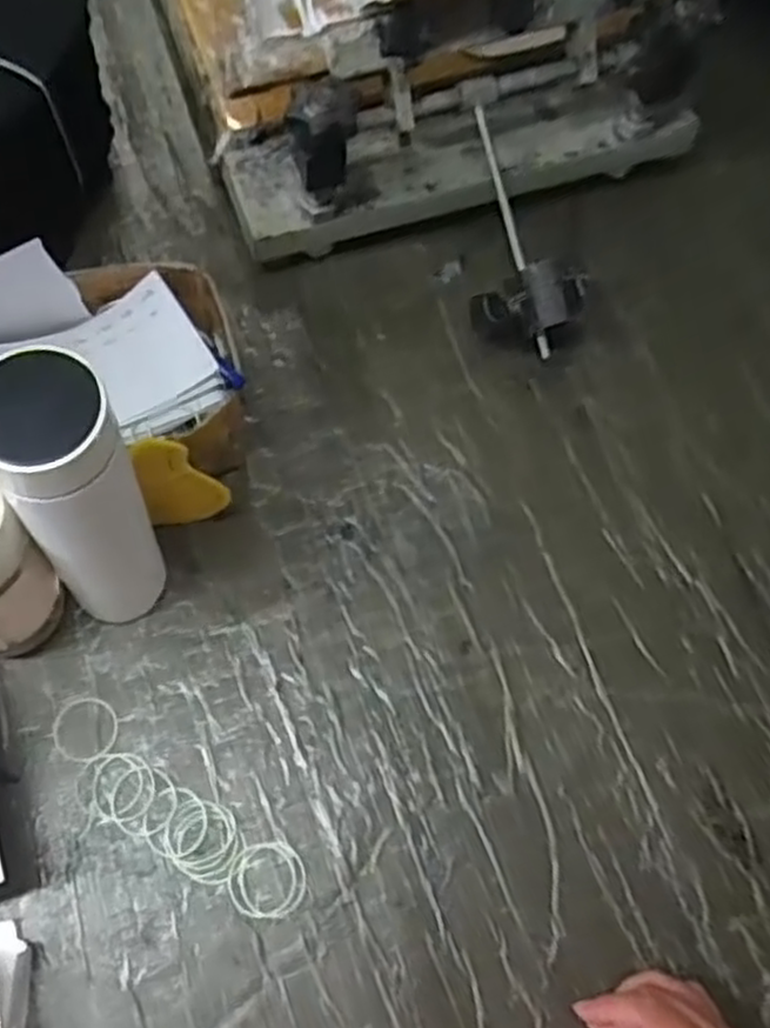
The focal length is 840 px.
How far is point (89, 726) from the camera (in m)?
0.545
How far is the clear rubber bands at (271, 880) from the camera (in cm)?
51.1
